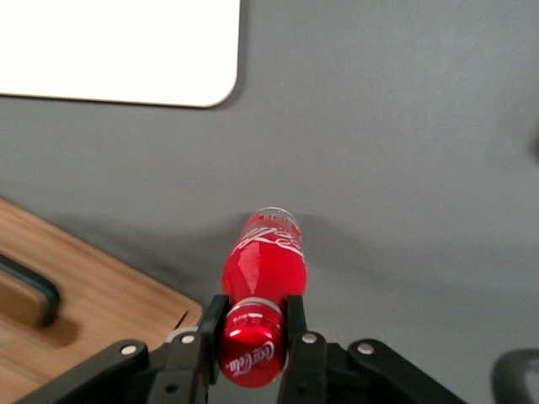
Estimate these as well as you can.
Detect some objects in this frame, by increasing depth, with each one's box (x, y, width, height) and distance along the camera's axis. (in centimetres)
wooden drawer: [0, 199, 202, 204]; 30.2 cm
white board: [0, 0, 240, 107]; 32.7 cm

